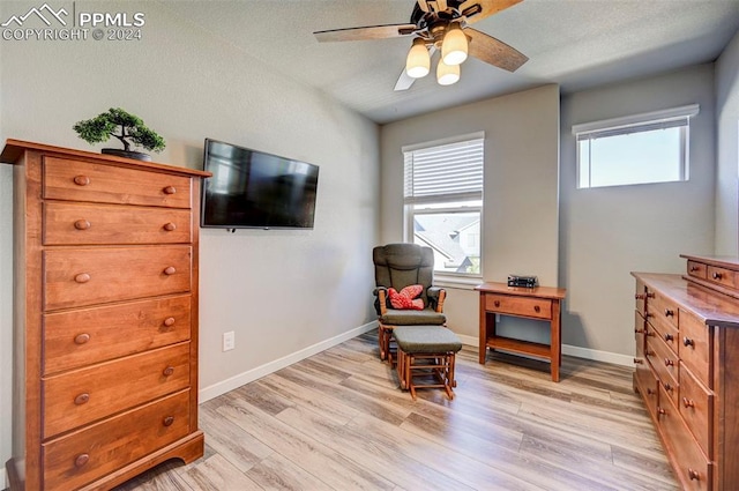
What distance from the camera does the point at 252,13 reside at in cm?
200

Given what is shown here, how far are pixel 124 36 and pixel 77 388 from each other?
76.8 inches

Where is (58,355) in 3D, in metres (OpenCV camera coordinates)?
(-1.23, 0.43, 1.23)

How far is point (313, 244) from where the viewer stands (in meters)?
3.09

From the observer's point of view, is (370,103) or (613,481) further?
(370,103)

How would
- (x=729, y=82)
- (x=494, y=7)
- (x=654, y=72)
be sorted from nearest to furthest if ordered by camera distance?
(x=494, y=7) → (x=729, y=82) → (x=654, y=72)

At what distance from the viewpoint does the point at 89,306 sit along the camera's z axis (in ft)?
4.29

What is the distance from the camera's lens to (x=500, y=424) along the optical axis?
6.41 ft

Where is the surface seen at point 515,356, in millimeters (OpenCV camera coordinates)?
(1431, 1086, 3041)

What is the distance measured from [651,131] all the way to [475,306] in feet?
7.38

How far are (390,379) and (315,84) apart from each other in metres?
2.76

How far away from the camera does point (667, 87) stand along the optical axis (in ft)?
8.69

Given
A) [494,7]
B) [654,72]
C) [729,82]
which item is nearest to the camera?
[494,7]

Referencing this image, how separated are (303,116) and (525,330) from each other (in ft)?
9.94

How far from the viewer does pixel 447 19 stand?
154 cm

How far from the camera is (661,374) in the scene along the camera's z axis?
171cm

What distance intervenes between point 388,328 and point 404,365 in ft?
1.55

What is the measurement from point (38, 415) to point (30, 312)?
0.40 meters

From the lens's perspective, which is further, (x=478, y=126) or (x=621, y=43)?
(x=478, y=126)

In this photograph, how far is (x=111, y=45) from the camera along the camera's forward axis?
1.81 m

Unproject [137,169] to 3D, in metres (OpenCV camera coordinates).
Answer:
(-1.07, -0.35, 1.43)

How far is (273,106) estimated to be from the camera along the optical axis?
8.76 ft

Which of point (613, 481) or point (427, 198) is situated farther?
point (427, 198)
